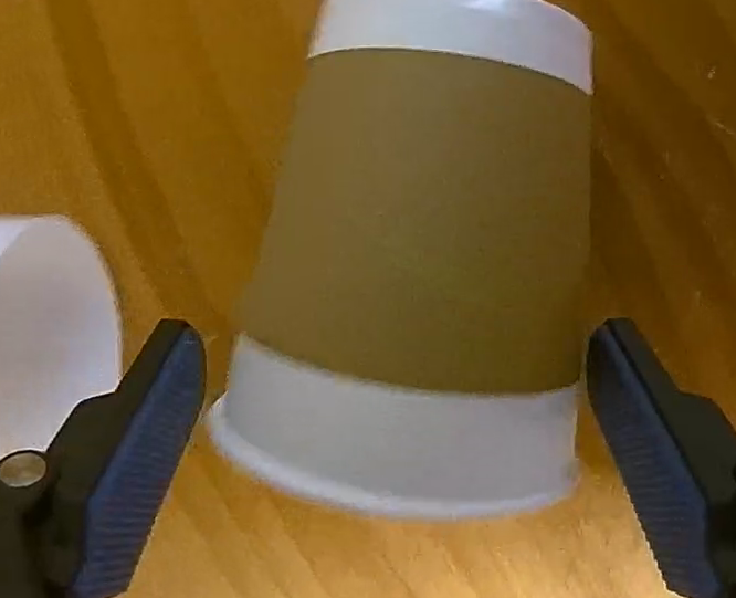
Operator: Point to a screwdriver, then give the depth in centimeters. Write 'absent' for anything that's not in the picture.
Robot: absent
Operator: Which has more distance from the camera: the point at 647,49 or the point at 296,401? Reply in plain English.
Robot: The farther one is the point at 647,49.
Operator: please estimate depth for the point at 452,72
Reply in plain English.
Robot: It's 8.9 cm away.
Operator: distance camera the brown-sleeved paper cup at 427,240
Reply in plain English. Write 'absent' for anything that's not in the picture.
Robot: 9.0 cm from the camera.
